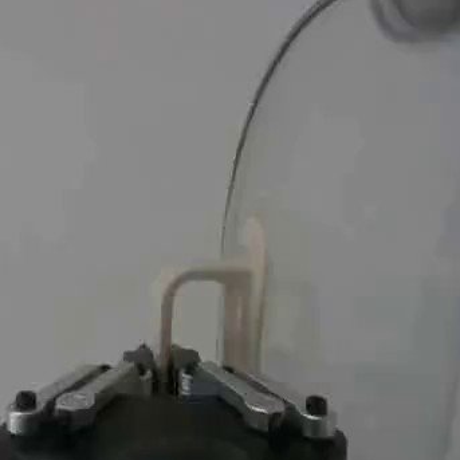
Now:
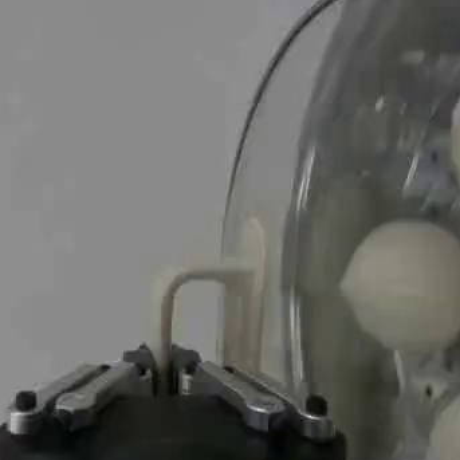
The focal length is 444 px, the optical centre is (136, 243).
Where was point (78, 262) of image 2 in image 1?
[152, 20]
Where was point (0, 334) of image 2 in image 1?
[77, 96]
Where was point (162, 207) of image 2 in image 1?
out of view
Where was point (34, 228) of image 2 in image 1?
out of view
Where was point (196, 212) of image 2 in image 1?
out of view
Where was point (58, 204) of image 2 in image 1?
out of view
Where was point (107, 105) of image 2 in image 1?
out of view
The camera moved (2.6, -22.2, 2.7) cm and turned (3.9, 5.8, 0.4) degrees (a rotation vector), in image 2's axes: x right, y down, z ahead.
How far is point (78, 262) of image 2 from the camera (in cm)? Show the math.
Same point in image 1: (152, 20)
Lens distortion: small
Without the rotation = (152, 20) rotated by (-3.9, -5.8, -0.4) degrees = (106, 56)
Parallax in y = 56 - 262 = -206 px
Pixels from centre = 56 - 243 = -187 px
Depth = (focal length * move down - pixels from centre * move ahead) / parallax = (444 * (-22.2) - (-187) * 2.7) / (-206) = (-9856.8 - (-504.9)) / (-206) = -9351.9 / (-206) = 45.4 cm
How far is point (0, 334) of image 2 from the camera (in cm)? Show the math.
Same point in image 1: (77, 96)
Lens distortion: small
Without the rotation = (77, 96) rotated by (-3.9, -5.8, -0.4) degrees = (31, 127)
Parallax in y = 127 - 334 = -207 px
Pixels from centre = 127 - 243 = -116 px
Depth = (focal length * move down - pixels from centre * move ahead) / parallax = (444 * (-22.2) - (-116) * 2.7) / (-207) = (-9856.8 - (-313.2)) / (-207) = -9543.6 / (-207) = 46.1 cm
